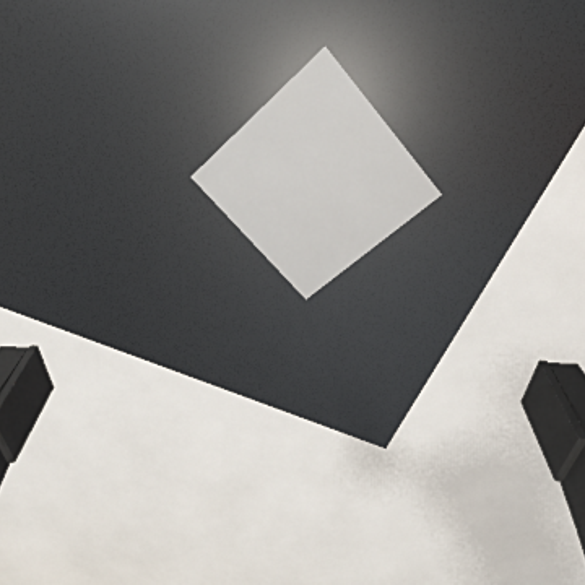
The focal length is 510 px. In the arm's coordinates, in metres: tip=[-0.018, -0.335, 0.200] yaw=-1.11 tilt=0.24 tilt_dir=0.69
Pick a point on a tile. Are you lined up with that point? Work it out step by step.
Tile: pixel (316, 177)
Going straight down, the gripper lands at: (315, 176)
Error right in the picture ≈ 0.000 m
Error up in the picture ≈ -0.001 m
Picture right, in the arm's axes = (cos(yaw), sin(yaw)) = (cos(-1.11), sin(-1.11)) = (0.445, -0.896)
Picture up, in the arm's axes = (-sin(yaw), cos(yaw)) = (0.896, 0.445)
Move = error right * picture right + error up * picture up = 0.000 * (0.445, -0.896) + (-0.001) * (0.896, 0.445) = (-0.001, 0.000) m
Target = tip + move = (-0.018, -0.335) + (-0.001, 0.000) = (-0.019, -0.335) m
Distance to move = sqrt((-0.001)^2 + 0.000^2) = 0.001 m
Lined up (within 0.02 m)? 0.001 < 0.02, so yes
